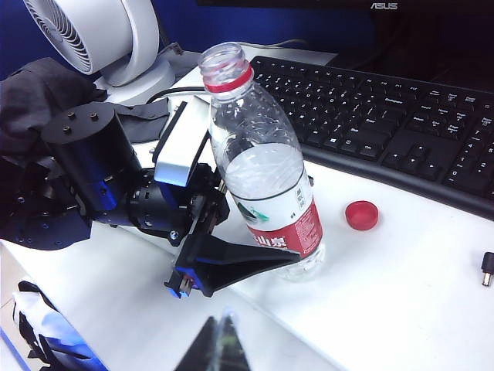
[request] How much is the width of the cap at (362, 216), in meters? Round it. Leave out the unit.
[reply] 0.03
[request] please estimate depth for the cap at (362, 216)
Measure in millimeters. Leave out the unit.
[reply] 364
